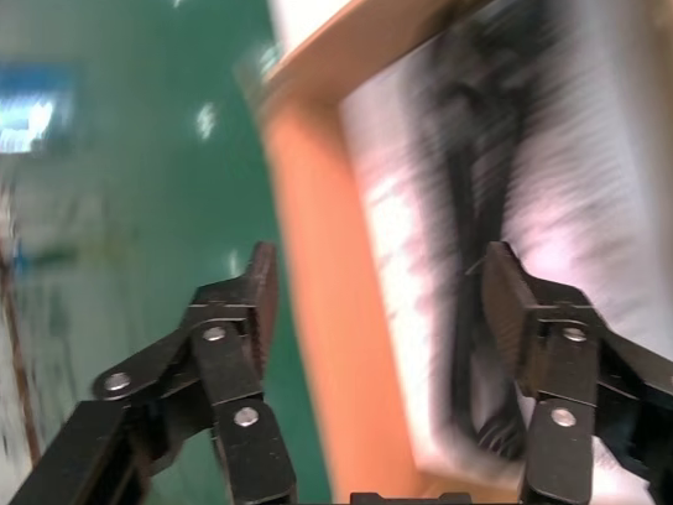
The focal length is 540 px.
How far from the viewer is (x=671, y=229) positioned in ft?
0.687

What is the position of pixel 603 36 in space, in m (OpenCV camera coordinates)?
(0.112, -0.091, 0.221)

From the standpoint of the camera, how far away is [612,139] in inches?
8.78

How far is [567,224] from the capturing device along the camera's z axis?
9.59 inches

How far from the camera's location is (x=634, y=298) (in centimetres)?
22.4

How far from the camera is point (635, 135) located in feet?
0.708

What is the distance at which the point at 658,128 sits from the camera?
20.8cm

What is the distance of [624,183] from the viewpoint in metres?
0.222

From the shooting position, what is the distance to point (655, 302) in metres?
0.217

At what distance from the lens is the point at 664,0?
0.657 ft

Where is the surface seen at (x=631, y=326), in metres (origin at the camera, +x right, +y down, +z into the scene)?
(0.126, 0.031, 0.225)
